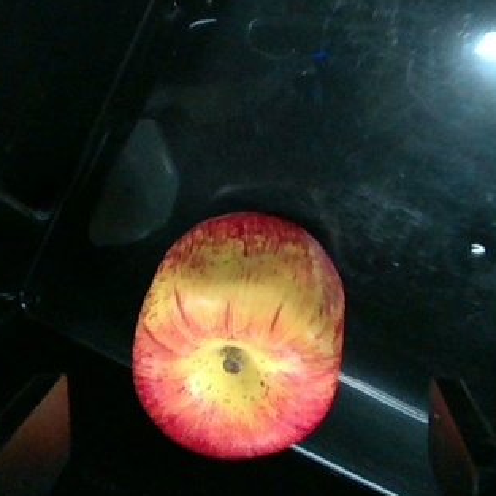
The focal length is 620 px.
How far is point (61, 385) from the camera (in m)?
0.146
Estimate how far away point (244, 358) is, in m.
0.175
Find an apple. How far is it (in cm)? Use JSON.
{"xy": [241, 322], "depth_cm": 17.3}
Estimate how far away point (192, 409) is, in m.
0.180
